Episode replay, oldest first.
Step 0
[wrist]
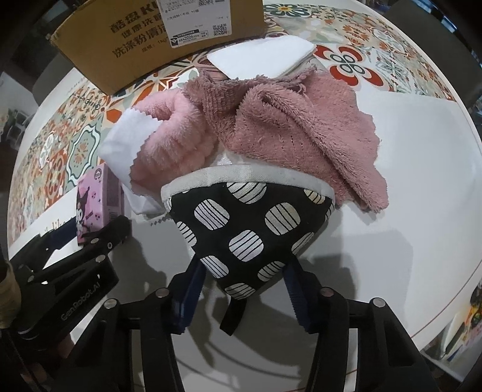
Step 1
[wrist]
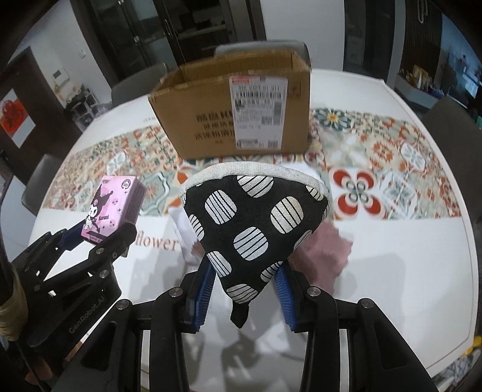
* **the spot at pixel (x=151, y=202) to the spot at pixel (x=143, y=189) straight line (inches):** 6.8
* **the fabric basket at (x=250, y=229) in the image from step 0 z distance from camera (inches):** 3.4
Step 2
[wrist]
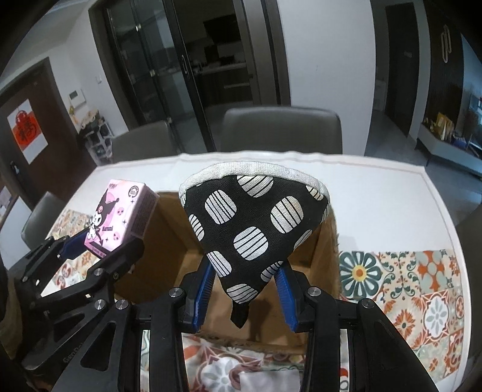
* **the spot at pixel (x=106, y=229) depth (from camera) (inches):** 4.8
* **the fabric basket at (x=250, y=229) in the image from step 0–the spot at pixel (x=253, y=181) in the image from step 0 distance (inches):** 0.9
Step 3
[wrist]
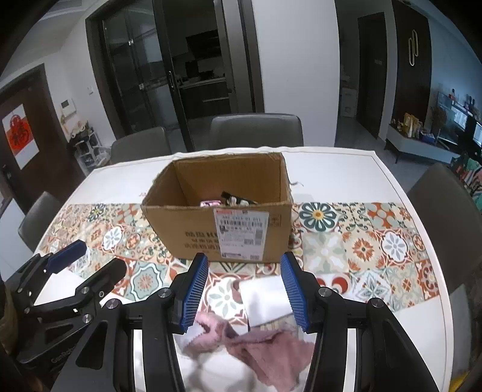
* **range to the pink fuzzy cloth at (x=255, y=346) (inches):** 7.6
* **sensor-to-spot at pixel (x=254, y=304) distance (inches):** 10.4
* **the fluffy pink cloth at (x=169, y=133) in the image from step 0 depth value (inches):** 3.8
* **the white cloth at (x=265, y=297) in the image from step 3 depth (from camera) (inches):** 10.5
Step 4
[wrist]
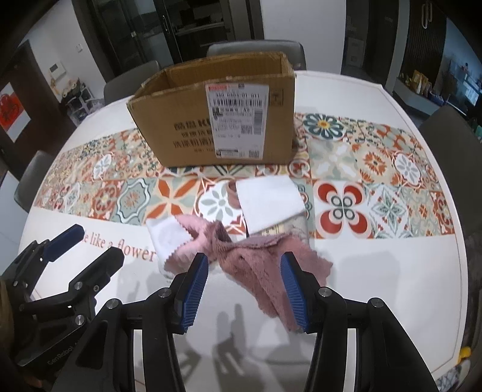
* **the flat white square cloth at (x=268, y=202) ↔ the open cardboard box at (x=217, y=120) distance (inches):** 4.9
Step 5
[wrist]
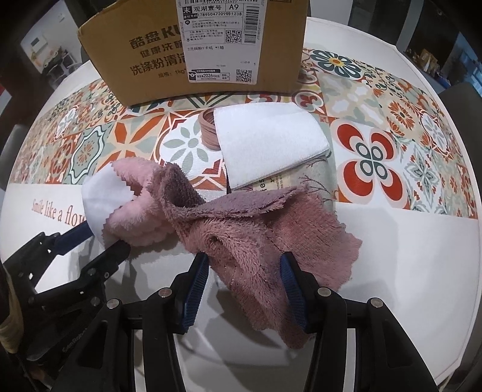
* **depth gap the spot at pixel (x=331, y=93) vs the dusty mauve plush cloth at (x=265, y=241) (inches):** 2.9
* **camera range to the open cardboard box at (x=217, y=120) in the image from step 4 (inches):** 8.8
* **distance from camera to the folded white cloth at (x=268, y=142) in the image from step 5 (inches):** 5.0
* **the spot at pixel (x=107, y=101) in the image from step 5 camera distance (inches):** 8.6
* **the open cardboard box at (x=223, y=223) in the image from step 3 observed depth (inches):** 10.2
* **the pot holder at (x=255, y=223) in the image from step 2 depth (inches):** 3.8
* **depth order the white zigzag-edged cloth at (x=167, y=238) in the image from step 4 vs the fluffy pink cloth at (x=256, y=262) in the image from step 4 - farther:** white zigzag-edged cloth
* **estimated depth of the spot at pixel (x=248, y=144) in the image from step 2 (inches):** 21.4
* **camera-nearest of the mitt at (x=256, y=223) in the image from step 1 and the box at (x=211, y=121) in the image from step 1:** mitt
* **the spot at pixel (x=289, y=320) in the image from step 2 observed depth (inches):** 2.8
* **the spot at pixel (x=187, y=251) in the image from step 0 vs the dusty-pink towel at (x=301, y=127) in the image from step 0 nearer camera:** dusty-pink towel at (x=301, y=127) in the image from step 0
